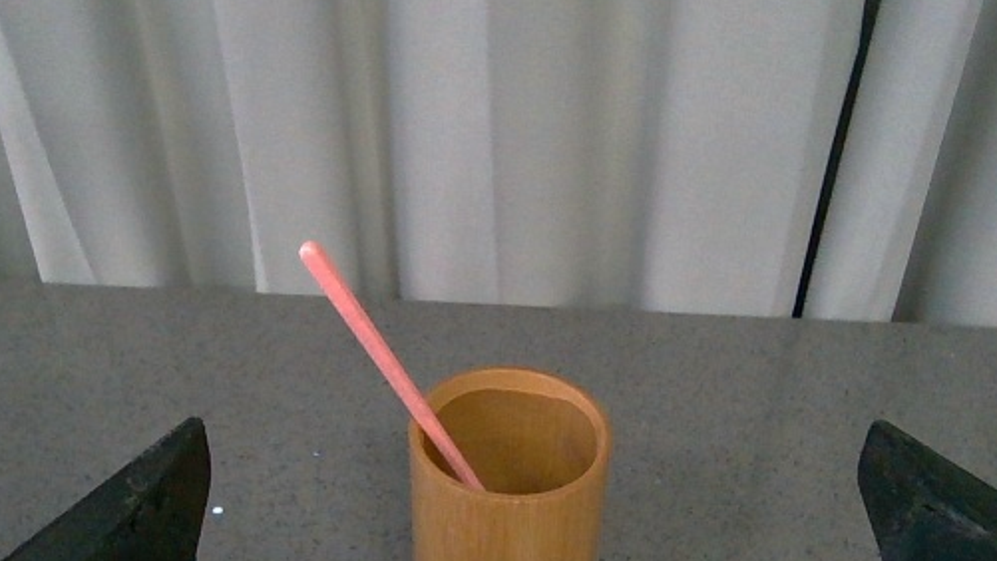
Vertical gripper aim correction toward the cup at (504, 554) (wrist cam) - down
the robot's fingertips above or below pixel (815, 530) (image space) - above
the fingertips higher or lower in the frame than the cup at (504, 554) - higher
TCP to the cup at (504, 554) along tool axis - 131 millimeters
